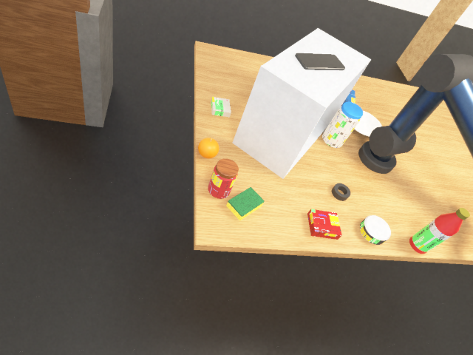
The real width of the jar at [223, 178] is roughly 6.0 centimeters.
